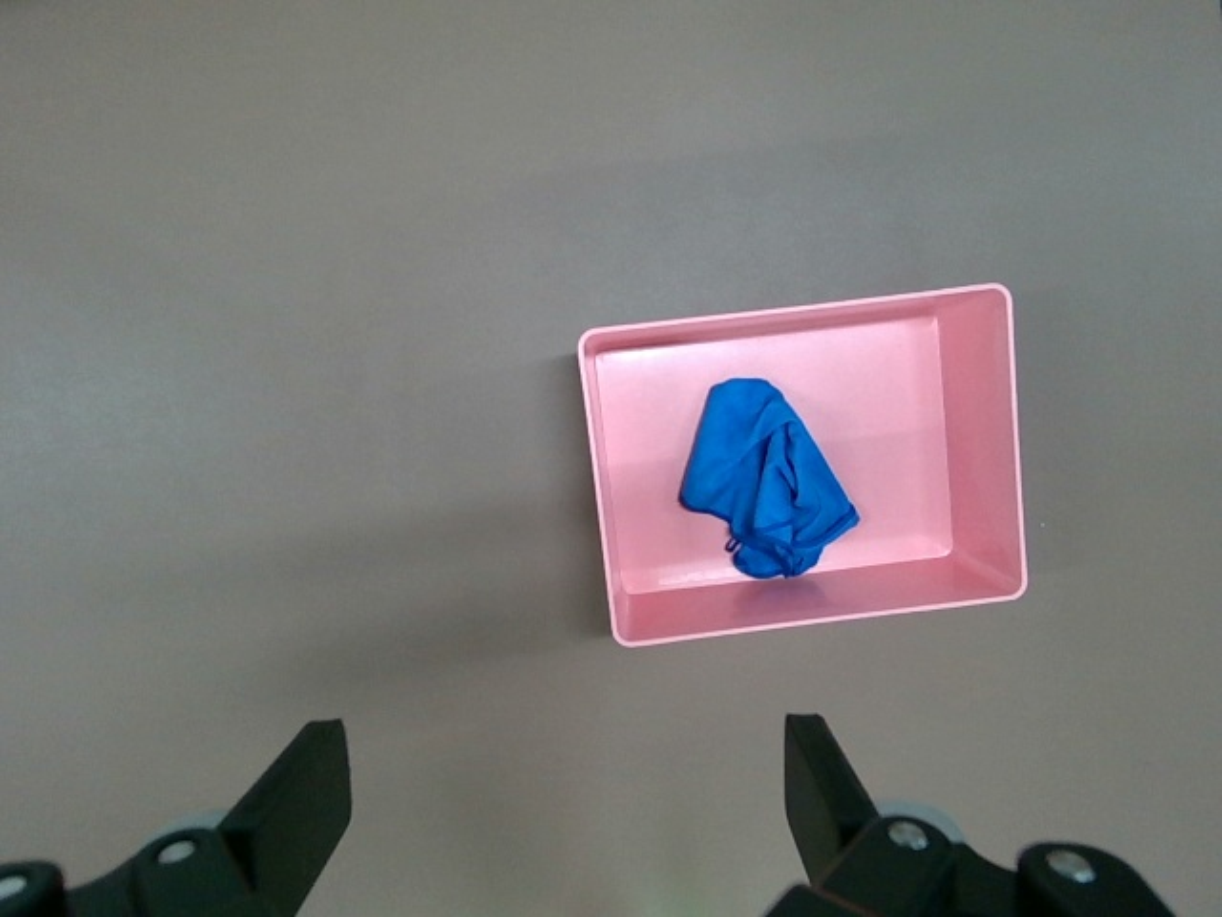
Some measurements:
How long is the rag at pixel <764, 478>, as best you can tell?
Around 6 in, longest side.
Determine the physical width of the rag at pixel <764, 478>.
About 4 in, judging by the image.
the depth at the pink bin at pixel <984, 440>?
Somewhere near 23 in.
